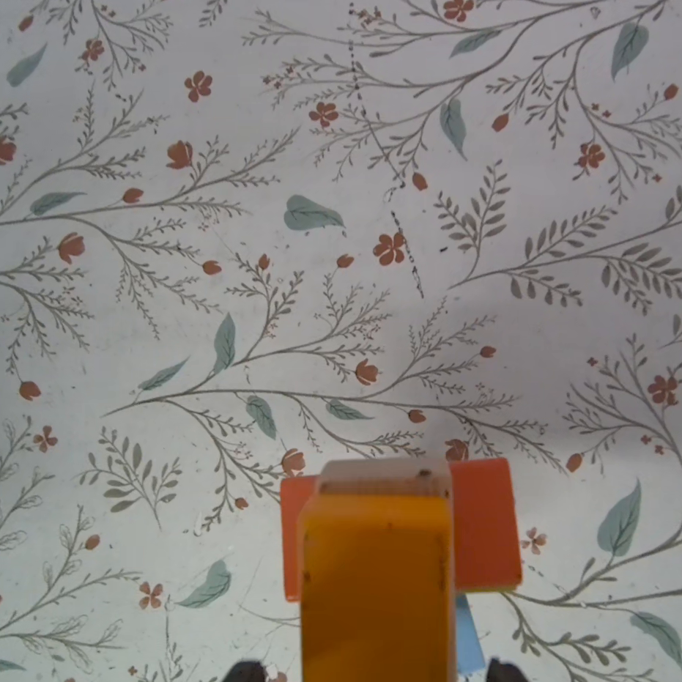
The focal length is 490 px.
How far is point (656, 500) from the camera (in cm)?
21.6
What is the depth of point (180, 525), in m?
0.235
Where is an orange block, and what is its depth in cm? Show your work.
Location: (374, 630)
Endpoints: (300, 638), (454, 635)
Size in the image = √((454 - 300)² + (638 - 635)²) = 154 px
Real size ≈ 2.6 cm
Depth = focal length · real size / size in the image = 490 · 2.6 / 154 = 8.3 cm
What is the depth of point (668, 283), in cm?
23.1
